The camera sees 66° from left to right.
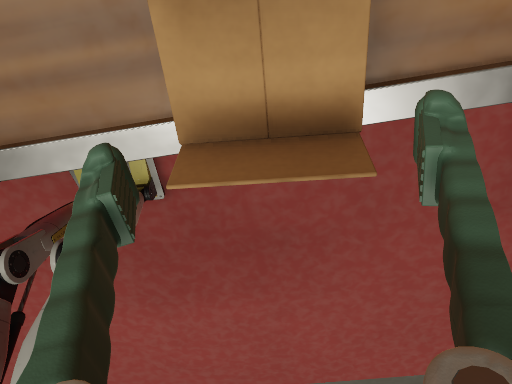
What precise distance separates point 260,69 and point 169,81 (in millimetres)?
60

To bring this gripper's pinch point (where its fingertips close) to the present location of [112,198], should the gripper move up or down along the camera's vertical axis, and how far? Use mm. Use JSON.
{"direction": "down", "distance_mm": 21}

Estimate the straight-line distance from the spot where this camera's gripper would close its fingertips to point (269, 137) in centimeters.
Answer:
10.5

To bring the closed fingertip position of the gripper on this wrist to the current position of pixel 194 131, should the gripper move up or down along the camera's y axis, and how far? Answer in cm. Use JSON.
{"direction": "up", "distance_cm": 2.4}

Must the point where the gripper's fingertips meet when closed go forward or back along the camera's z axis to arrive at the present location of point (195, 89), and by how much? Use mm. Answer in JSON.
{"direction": "forward", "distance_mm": 83}

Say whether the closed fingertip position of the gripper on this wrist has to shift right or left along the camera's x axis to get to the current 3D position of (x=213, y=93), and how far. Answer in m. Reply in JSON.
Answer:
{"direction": "left", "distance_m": 0.033}

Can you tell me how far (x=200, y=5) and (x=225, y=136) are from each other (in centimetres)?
8.5

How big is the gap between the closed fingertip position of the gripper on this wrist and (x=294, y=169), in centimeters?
6.8

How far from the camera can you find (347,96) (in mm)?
259

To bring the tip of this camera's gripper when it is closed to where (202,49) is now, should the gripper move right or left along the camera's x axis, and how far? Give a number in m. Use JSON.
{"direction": "left", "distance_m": 0.038}

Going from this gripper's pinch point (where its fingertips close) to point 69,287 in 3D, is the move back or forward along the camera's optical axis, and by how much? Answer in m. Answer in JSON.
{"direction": "back", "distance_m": 0.067}

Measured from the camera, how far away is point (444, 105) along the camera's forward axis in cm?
14.7

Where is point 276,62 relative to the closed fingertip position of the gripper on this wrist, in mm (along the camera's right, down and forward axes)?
(8, -63, 72)

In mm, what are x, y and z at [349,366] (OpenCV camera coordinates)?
(487, 908, 2045)

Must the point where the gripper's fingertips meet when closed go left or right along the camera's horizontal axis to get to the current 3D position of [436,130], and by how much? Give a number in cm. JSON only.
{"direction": "right", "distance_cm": 5.8}

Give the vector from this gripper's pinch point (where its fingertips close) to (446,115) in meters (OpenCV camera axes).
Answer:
(0.066, -0.009, -0.031)

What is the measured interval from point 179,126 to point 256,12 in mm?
91

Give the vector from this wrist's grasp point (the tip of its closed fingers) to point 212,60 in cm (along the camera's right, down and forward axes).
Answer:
(-3.2, -6.4, 7.2)

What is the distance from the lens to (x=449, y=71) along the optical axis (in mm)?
337

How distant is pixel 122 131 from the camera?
1.203 feet
